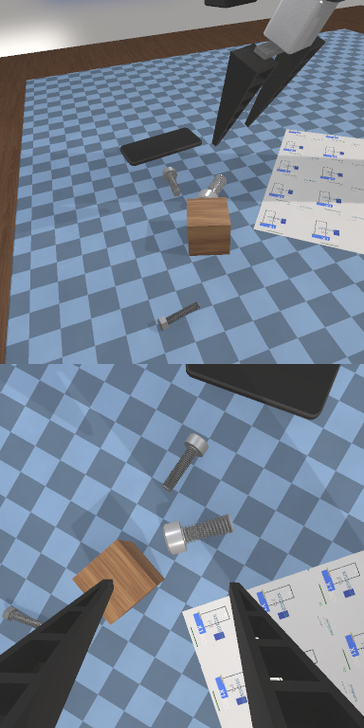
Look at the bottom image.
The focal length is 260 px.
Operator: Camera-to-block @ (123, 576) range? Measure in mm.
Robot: Roughly 219 millimetres.
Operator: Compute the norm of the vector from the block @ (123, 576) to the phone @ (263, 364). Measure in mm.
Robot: Roughly 250 millimetres.
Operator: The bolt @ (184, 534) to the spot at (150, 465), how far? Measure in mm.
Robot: Roughly 87 millimetres.
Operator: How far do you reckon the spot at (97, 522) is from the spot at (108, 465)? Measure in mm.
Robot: Roughly 62 millimetres.
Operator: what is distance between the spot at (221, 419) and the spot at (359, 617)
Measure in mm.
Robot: Roughly 246 millimetres.
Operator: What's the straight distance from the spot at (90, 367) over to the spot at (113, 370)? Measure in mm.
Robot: Roughly 26 millimetres.
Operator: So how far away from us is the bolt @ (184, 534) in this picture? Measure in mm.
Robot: Roughly 245 millimetres.
